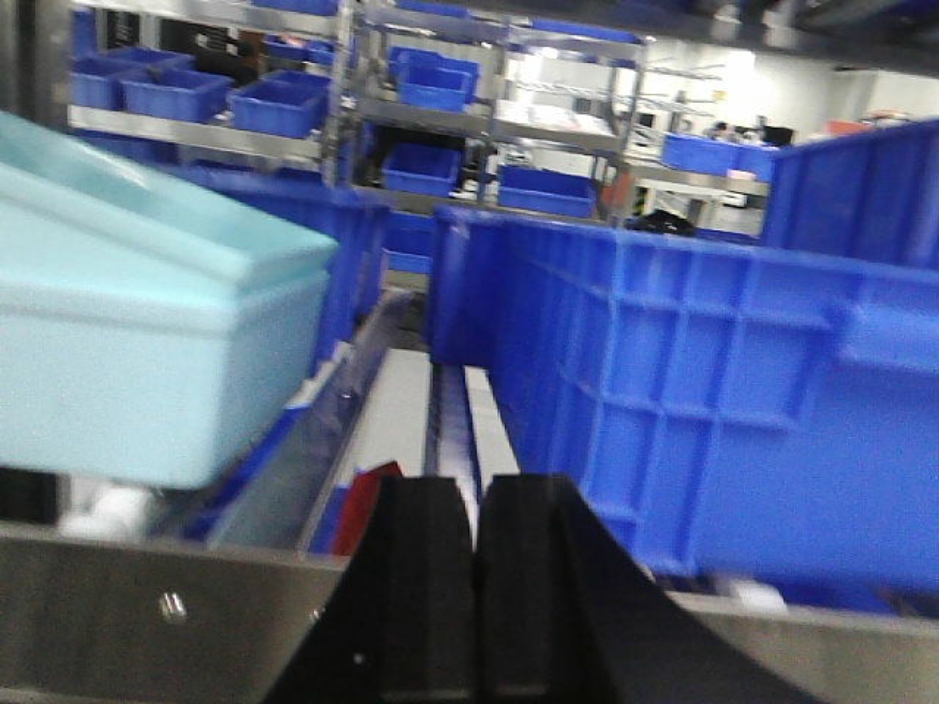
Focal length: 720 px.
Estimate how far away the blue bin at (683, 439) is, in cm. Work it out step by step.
Physical size ≈ 16.1 cm
Edges: (667, 572), (709, 243)
Size in the image = √((709 − 667)² + (572 − 243)²) = 332 px
Distance = focal length × physical size / size in the image = 720 × 16.1 / 332 = 34.9 cm
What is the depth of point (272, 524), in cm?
34.6
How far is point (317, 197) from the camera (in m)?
0.59
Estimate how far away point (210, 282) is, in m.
0.35
